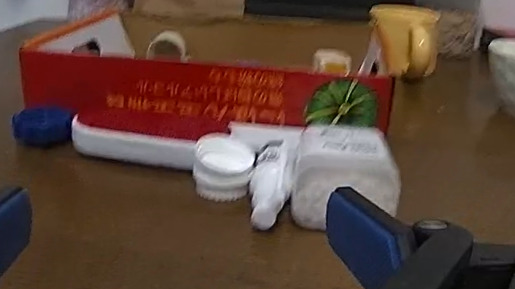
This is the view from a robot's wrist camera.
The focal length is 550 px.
A horizontal line sweeps up the photo from the bottom edge. Which of the small white bottle near (269, 185) or the yellow mug does it touch first?
1) the yellow mug
2) the small white bottle
2
If the photo is trimmed a little at a time from the bottom, which of the blue ridged disc or the yellow mug gets cut off first?
1) the yellow mug
2) the blue ridged disc
2
Looking at this photo, which side of the small white bottle near (269, 185) holds the yellow mug, right or left?
1) left
2) right
2
Which sits closer to the frame's left border: the blue ridged disc or the small white bottle near (269, 185)?
1) the blue ridged disc
2) the small white bottle
1
Suppose the blue ridged disc gets flicked horizontally so it crosses the whole picture before leaving. Does it go right or left?
1) left
2) right
2
Asked to hand over the left-hand one of the two as seen in the picture, which would you give, the white jar lid or the yellow mug?
1) the yellow mug
2) the white jar lid
2
